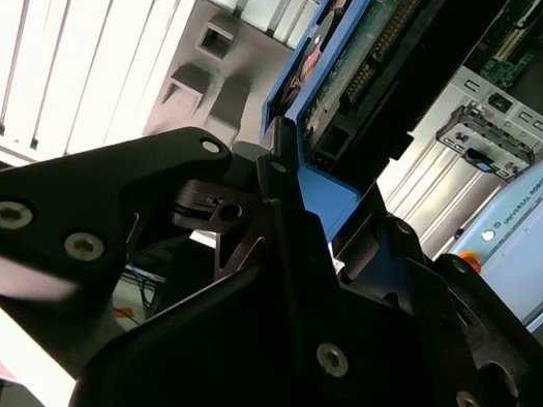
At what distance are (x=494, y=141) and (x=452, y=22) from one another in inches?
11.05

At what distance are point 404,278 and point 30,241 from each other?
0.081 m

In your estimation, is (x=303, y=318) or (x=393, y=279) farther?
(x=393, y=279)

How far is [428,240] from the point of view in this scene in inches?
22.82

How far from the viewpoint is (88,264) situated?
0.069 m

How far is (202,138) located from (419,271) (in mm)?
68

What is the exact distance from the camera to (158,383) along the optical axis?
6.0cm

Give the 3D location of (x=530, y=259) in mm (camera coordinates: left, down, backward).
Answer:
(-357, 78, -548)

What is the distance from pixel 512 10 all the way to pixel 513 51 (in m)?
0.079

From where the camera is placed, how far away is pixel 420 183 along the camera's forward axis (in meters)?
0.530

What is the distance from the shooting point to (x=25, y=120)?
505 mm

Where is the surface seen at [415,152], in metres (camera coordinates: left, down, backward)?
(-0.182, -0.065, -0.507)

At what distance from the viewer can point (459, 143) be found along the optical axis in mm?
361

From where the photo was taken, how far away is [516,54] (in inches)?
16.54

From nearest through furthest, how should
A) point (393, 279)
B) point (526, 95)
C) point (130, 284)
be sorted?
point (393, 279)
point (526, 95)
point (130, 284)

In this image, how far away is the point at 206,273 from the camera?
1.516m

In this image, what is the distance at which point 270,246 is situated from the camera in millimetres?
91

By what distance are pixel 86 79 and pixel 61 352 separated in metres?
0.478

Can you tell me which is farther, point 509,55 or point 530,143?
point 509,55

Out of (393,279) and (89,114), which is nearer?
(393,279)

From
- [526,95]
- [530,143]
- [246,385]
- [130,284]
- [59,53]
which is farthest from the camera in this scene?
[130,284]

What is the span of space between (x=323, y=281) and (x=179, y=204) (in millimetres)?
47

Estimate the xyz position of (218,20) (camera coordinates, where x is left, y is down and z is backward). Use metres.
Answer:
(0.054, -0.187, -0.412)
